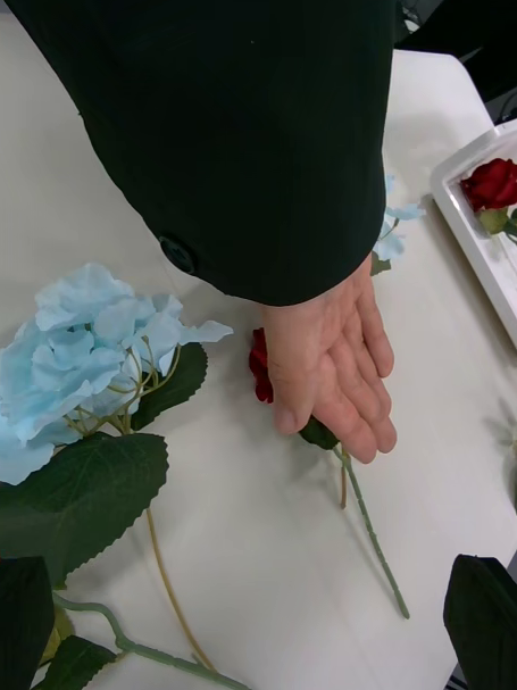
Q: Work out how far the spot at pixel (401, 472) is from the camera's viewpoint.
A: 48.0 centimeters.
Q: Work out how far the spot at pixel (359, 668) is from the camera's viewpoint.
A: 38.1 centimeters.
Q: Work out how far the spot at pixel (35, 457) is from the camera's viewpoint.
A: 22.4 centimeters.
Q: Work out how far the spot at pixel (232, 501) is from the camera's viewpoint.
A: 35.7 centimeters.
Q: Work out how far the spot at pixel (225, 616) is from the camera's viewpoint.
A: 32.8 centimeters.
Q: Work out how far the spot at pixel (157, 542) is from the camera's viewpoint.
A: 31.5 centimeters.
